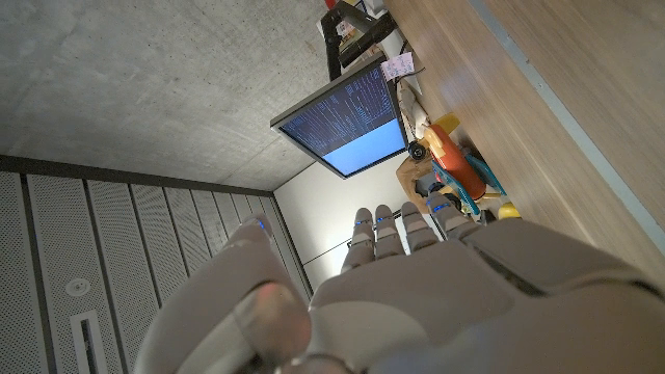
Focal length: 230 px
camera range to the lit monitor at [343, 118] (millimetres) ... 765
the spot at [328, 232] z-depth (millimetres) ... 2399
camera range to the spot at [320, 235] (millimetres) ... 2429
closest to lens, the spot at [556, 142] or the spot at [227, 155] ... spot at [556, 142]
the spot at [556, 142]–the lit monitor at [343, 118] distance (millimetres) ... 585
estimated 3D distance, the spot at [328, 232] to the spot at [141, 232] (millimetres) ... 1512
farther from viewpoint the spot at [141, 232] vs the spot at [217, 16] ... spot at [141, 232]
